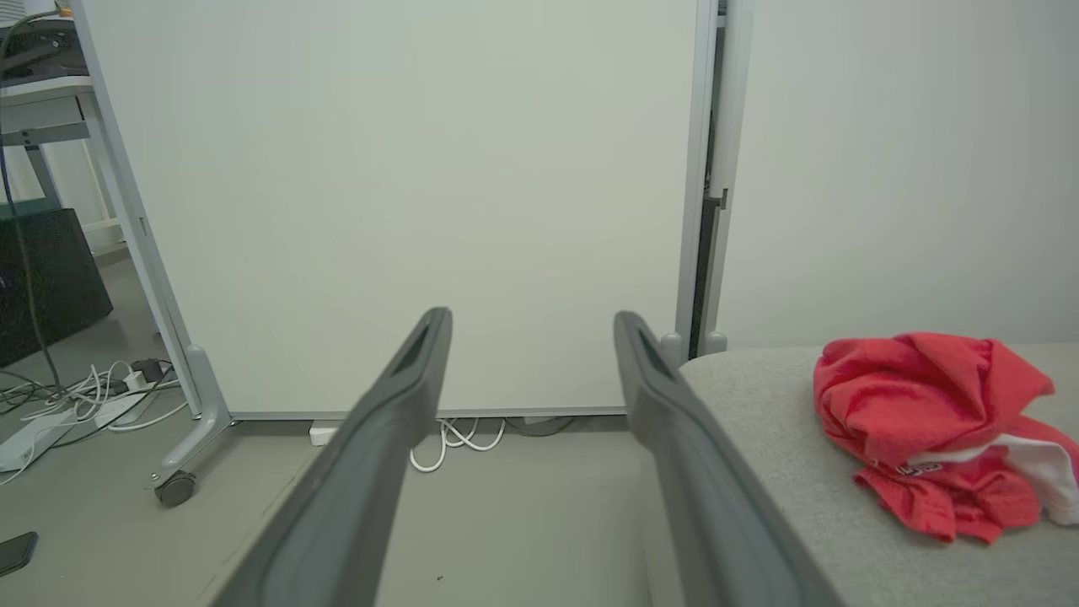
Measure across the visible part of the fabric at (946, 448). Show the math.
Real size ≈ 12.2 cm
Endpoints: (946, 335), (946, 540)
Size in pixels = 540 - 335 = 205 px
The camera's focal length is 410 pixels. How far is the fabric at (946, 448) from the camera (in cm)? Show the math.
Depth = focal length · real size / size in pixels = 410 · 12.2 / 205 = 24.4 cm
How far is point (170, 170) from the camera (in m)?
0.70
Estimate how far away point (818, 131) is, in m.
0.62
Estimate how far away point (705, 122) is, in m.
0.64
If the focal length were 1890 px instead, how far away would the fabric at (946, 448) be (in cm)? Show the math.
Depth = focal length · real size / size in pixels = 1890 · 12.2 / 205 = 112.5 cm
